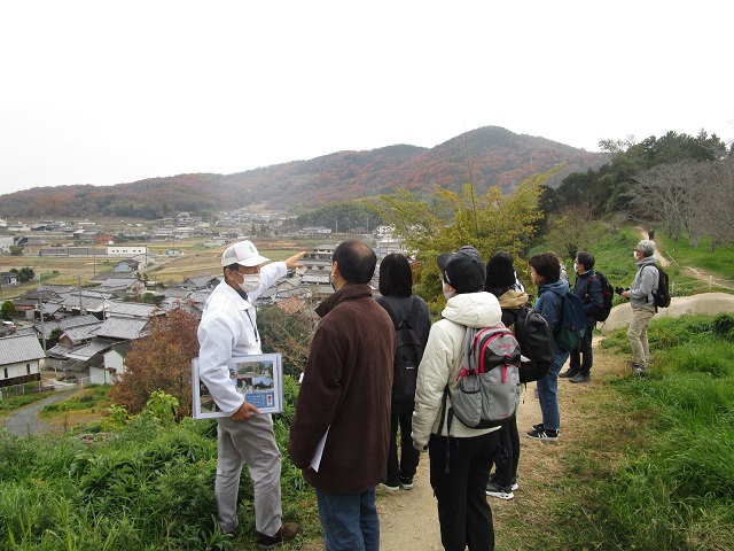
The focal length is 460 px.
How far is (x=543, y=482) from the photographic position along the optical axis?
3127mm

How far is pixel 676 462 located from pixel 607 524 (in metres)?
0.70

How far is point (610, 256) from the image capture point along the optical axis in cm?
2067

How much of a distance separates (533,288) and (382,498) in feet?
27.5

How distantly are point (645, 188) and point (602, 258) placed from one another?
26.8ft

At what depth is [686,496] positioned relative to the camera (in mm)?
2520

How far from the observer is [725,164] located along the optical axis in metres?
18.5

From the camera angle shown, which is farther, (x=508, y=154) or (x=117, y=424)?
(x=508, y=154)

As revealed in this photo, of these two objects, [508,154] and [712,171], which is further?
[508,154]

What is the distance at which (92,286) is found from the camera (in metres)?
36.2

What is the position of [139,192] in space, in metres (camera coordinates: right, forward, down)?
(-26.92, 54.31, -9.83)

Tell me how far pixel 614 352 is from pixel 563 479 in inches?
168

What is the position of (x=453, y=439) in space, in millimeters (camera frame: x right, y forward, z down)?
(404, 2143, 762)

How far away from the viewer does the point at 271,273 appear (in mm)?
2836

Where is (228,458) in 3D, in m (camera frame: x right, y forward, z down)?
(-0.74, 2.45, 0.97)

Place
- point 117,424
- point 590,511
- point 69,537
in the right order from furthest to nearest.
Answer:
point 117,424
point 590,511
point 69,537

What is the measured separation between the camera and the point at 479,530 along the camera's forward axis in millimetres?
2246

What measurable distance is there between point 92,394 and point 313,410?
21.5 metres

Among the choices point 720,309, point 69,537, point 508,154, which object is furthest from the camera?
point 508,154

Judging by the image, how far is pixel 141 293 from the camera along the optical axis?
34.5 m

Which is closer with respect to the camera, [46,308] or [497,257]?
[497,257]

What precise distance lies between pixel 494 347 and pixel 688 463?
164 cm

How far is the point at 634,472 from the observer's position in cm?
283
